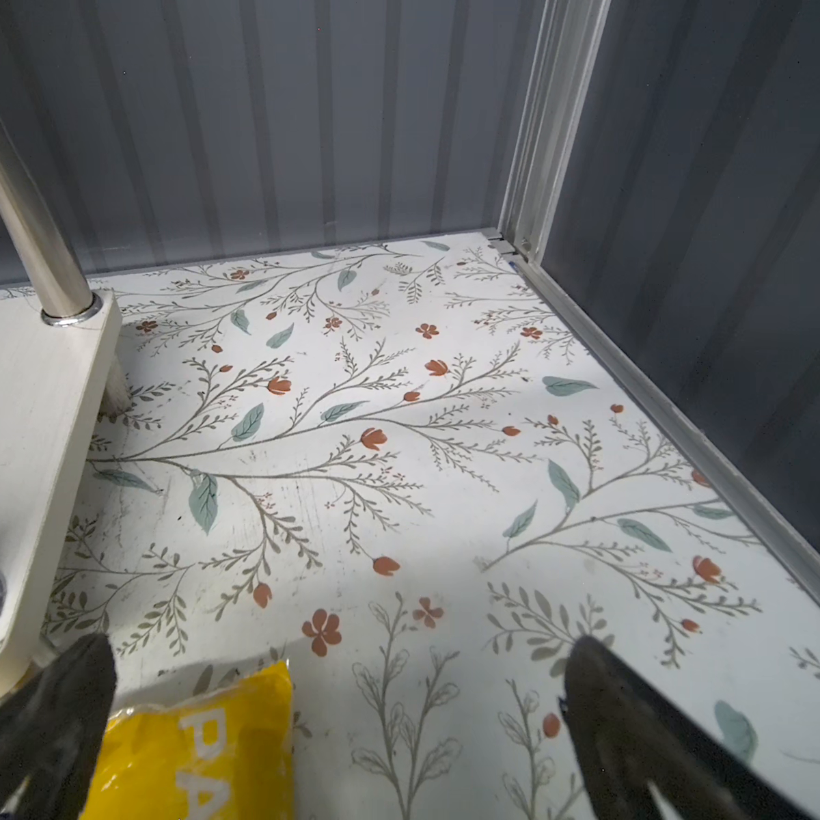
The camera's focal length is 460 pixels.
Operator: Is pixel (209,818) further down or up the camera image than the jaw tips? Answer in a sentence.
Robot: In the camera image, pixel (209,818) appears further down.
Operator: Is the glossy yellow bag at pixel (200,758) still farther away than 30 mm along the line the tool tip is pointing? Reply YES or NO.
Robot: NO.
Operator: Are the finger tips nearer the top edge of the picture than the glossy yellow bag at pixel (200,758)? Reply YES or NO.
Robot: YES.
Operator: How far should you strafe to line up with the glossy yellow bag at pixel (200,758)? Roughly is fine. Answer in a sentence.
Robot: Seen from the wrist camera, the glossy yellow bag at pixel (200,758) is offset from the fingertips by 0.04 m to the left.
